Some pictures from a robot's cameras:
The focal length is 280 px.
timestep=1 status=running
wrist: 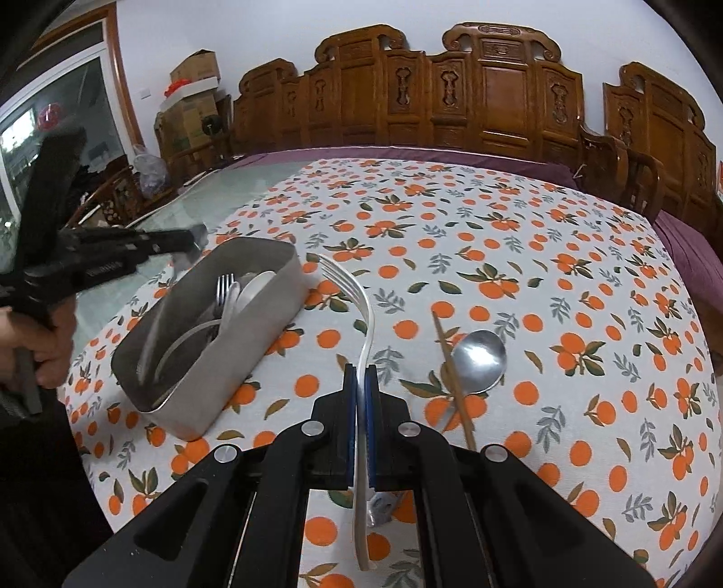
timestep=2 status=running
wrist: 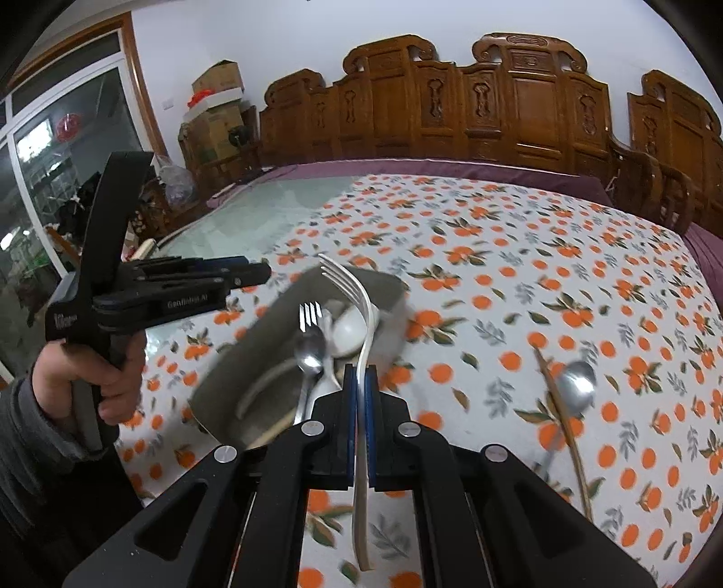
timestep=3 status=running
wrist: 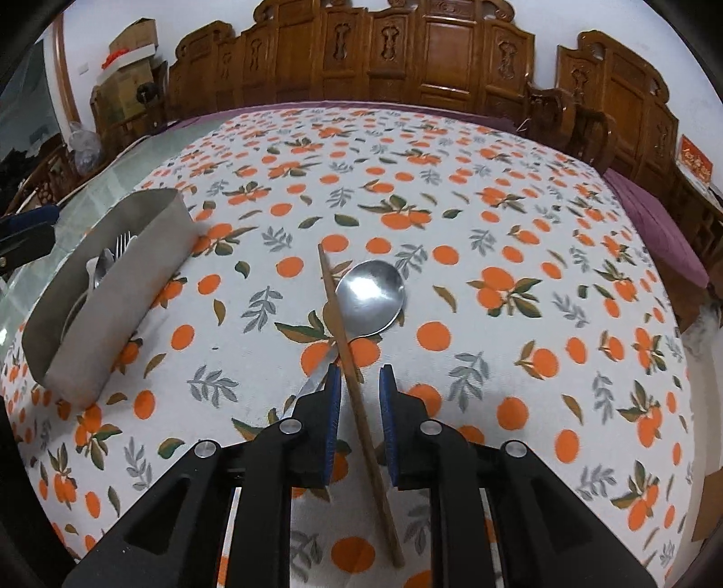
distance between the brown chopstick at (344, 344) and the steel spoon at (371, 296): 3.2 centimeters
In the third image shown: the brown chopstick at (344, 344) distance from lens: 16.0 centimeters
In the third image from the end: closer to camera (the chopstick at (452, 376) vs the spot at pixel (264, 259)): the chopstick at (452, 376)
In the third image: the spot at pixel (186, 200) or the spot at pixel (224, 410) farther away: the spot at pixel (186, 200)
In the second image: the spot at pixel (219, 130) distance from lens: 148.3 centimeters
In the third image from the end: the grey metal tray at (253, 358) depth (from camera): 22.7 centimeters
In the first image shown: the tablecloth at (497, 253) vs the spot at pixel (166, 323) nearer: the spot at pixel (166, 323)
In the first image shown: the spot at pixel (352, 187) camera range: 49.4 centimeters
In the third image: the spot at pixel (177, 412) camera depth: 13.6 centimeters
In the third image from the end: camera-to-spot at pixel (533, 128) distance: 79.3 centimeters
